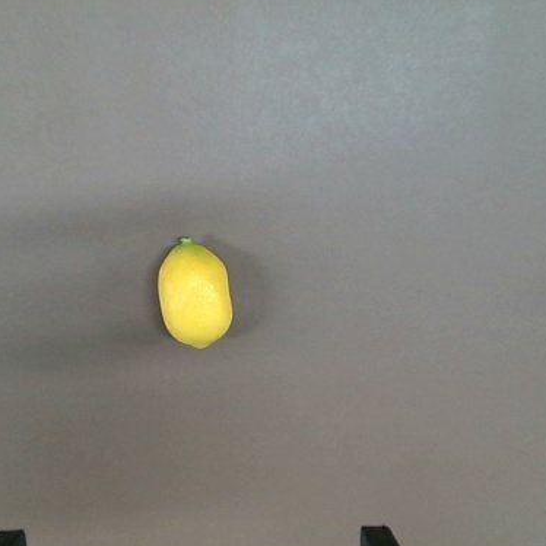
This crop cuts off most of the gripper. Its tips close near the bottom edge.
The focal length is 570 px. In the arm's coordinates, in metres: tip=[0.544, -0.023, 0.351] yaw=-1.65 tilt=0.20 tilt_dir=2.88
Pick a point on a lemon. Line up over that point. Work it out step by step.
Lemon: at (194, 298)
Going straight down, the gripper lands at: (229, 281)
Error right in the image ≈ -0.027 m
Error up in the image ≈ -0.009 m
Image right, in the arm's axes = (cos(yaw), sin(yaw)) = (cos(-1.65), sin(-1.65)) = (-0.079, -0.997)
Image up, in the arm's axes = (-sin(yaw), cos(yaw)) = (0.997, -0.079)
Move = error right * image right + error up * image up = -0.027 * (-0.079, -0.997) + (-0.009) * (0.997, -0.079) = (-0.007, 0.028) m
New position = tip + move = (0.544, -0.023) + (-0.007, 0.028) = (0.537, 0.005) m
Distance to move = sqrt((-0.007)^2 + 0.028^2) = 0.029 m
Already lined up (within 0.02 m)? 0.029 >= 0.02, so no
